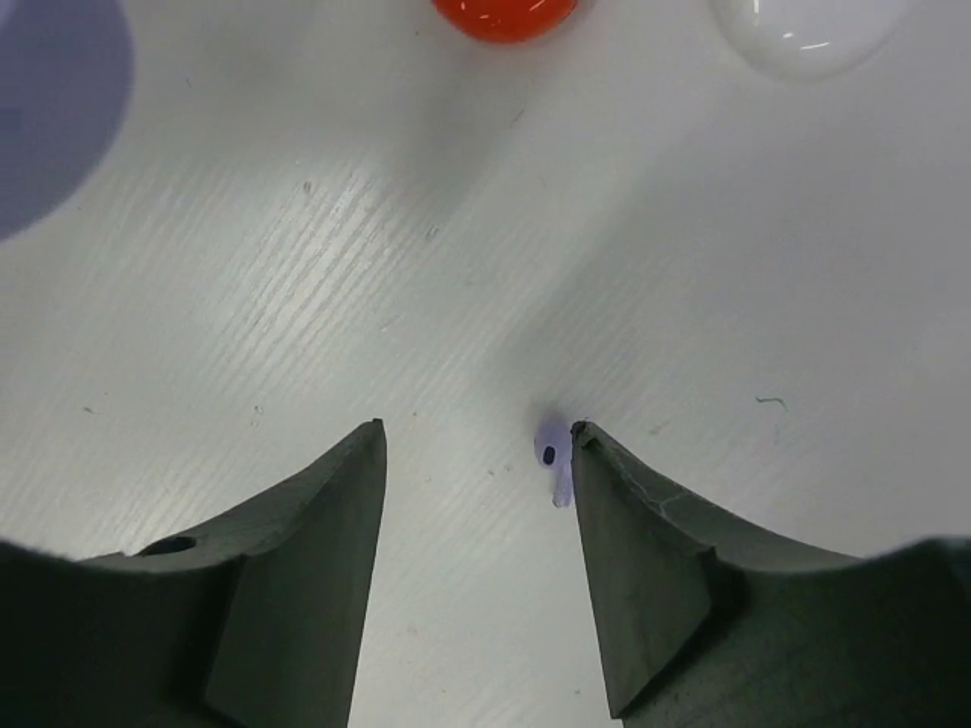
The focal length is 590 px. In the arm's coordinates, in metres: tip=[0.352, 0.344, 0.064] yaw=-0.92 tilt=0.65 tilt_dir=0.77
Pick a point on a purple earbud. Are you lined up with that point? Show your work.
Purple earbud: at (554, 440)
Where the gripper would land if it went straight down: (494, 377)
Offset right in the picture: about 0.021 m
Offset up in the picture: about -0.022 m
Picture right, in the arm's axes = (cos(yaw), sin(yaw)) = (cos(-0.92), sin(-0.92)) = (0.606, -0.796)
Picture up, in the arm's axes = (-sin(yaw), cos(yaw)) = (0.796, 0.606)
Move = offset right * picture right + offset up * picture up = 0.021 * (0.606, -0.796) + (-0.022) * (0.796, 0.606) = (-0.005, -0.030) m
Goal = tip + move = (0.352, 0.344) + (-0.005, -0.030) = (0.347, 0.314) m
Distance to move = sqrt((-0.005)^2 + (-0.030)^2) = 0.030 m
Lined up (within 0.02 m)? 0.030 >= 0.02, so no
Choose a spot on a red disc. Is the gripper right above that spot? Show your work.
Red disc: at (501, 21)
Where the gripper would land if it went straight down: (494, 377)
Offset right in the picture: about 0.004 m
Offset up in the picture: about 0.104 m
Picture right, in the arm's axes = (cos(yaw), sin(yaw)) = (cos(-0.92), sin(-0.92)) = (0.606, -0.796)
Picture up, in the arm's axes = (-sin(yaw), cos(yaw)) = (0.796, 0.606)
Move = offset right * picture right + offset up * picture up = 0.004 * (0.606, -0.796) + 0.104 * (0.796, 0.606) = (0.085, 0.060) m
Goal = tip + move = (0.352, 0.344) + (0.085, 0.060) = (0.437, 0.404) m
Distance to move = sqrt(0.085^2 + 0.060^2) = 0.104 m
Lined up (within 0.02 m)? 0.104 >= 0.02, so no
